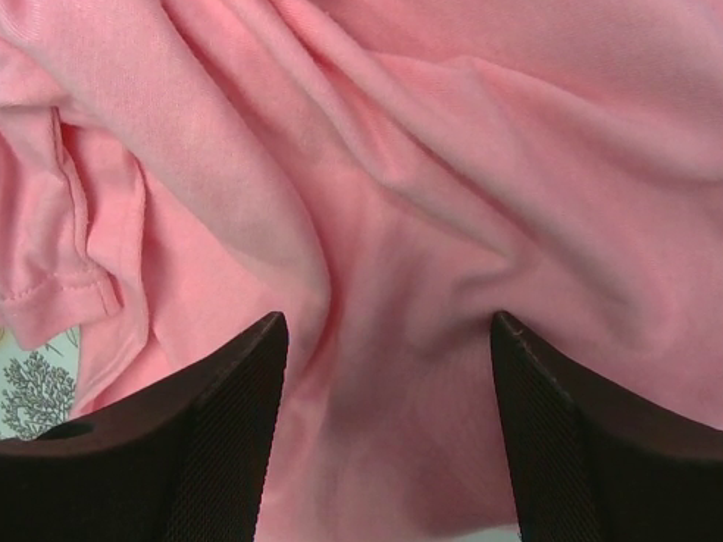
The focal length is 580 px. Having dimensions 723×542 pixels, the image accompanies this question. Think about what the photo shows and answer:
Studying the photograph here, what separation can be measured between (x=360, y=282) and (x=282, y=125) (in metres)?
0.05

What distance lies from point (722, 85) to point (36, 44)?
143mm

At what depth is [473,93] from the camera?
132 mm

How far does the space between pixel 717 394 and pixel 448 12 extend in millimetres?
109

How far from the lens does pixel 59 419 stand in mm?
242

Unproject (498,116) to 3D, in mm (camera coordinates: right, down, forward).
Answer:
(32, -36, 132)

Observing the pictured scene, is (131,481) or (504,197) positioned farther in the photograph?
(504,197)

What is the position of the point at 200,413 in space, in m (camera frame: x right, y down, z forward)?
(-0.023, 0.021, 0.086)

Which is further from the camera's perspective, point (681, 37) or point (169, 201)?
point (169, 201)

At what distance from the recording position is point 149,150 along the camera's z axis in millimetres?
137

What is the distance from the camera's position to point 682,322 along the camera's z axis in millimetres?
131

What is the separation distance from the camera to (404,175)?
13.9 centimetres

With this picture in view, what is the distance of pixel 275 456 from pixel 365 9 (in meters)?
0.13

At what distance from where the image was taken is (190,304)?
188 mm

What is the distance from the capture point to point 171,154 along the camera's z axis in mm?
136

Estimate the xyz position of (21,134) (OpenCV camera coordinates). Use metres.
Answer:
(-0.090, -0.036, 0.155)

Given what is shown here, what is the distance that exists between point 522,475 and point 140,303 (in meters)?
0.13

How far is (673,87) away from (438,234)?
63 millimetres

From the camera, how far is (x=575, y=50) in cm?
12.3

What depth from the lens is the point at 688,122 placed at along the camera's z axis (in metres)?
0.12

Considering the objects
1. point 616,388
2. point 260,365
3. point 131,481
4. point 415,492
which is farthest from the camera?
point 415,492

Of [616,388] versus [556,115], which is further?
[556,115]

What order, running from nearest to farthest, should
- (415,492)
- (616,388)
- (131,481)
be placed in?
(131,481), (616,388), (415,492)
